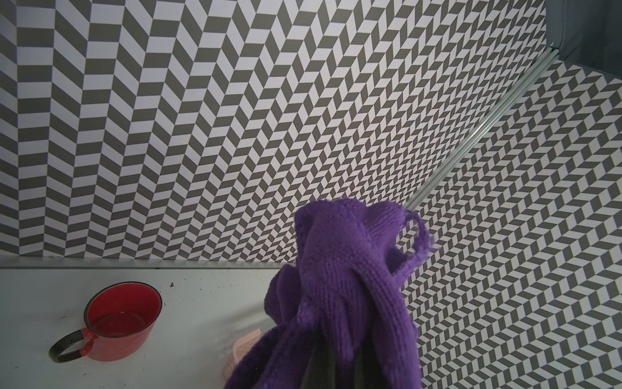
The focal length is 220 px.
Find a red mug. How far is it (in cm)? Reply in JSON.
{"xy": [121, 311], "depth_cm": 39.7}
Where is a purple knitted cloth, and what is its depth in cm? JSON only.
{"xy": [335, 297], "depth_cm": 7.0}
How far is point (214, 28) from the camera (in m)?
0.31
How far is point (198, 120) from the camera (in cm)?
37.4
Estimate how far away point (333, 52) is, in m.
0.39
